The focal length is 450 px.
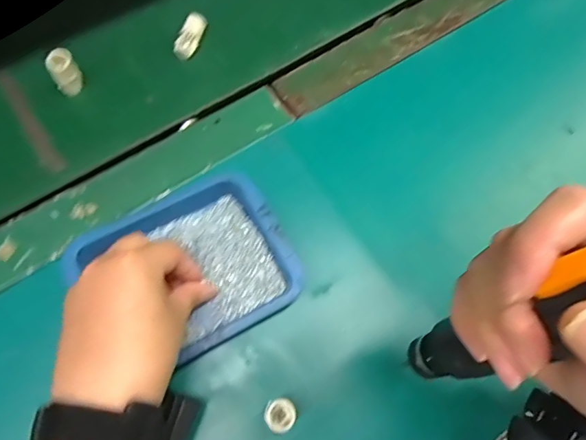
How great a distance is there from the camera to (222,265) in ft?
1.167

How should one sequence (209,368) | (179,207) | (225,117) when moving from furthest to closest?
1. (225,117)
2. (179,207)
3. (209,368)

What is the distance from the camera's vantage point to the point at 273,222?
0.359 meters

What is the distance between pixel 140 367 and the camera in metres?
0.244

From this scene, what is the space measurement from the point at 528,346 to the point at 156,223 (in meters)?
0.285

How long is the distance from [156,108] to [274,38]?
146 mm

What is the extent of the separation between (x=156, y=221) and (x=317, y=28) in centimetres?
27.6

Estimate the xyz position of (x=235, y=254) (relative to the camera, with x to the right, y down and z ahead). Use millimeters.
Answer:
(-46, 28, 361)

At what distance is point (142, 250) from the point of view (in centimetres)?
28.5

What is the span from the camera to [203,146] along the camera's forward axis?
0.408 metres

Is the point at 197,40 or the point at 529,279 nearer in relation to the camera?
the point at 529,279

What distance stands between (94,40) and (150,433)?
0.375 metres

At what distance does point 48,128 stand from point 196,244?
7.27 inches

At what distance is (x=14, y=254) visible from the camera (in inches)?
14.00

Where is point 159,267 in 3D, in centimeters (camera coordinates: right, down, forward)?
(-8.4, 3.0, 28.3)

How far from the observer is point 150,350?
25.1 cm

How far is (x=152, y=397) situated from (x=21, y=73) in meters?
0.342

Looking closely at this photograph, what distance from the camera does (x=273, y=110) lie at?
1.387 feet

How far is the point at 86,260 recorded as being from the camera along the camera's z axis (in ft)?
1.116

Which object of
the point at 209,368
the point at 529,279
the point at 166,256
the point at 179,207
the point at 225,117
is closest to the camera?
the point at 529,279

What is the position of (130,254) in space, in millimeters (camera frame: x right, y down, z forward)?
(-99, 21, 275)

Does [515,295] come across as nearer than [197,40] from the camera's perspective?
Yes
